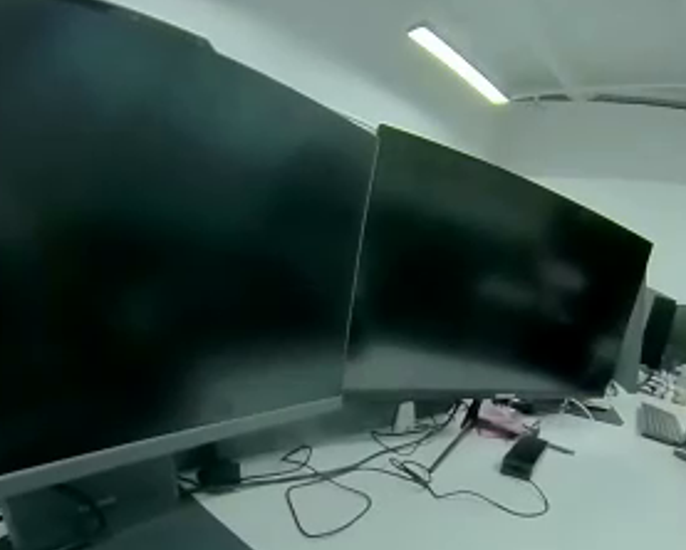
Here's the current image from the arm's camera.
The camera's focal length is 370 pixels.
Q: Report the depth value at the surface at (370, 424). (Unit: centimeters) Reply in plain English.
A: In this image, the depth of the surface at (370, 424) is roughly 61.3 centimetres.
Q: What distance is the surface at (345, 63) from the camera at? (Unit: centimeters) Reply in plain English.
A: From the lens, the surface at (345, 63) is about 318.6 centimetres away.
Q: Could you figure out which of the surface at (102, 283) and the surface at (489, 434) is farther away? Reply in plain English.
A: Ranking the surface at (102, 283) and the surface at (489, 434) by depth, the farther comes out as the surface at (489, 434).
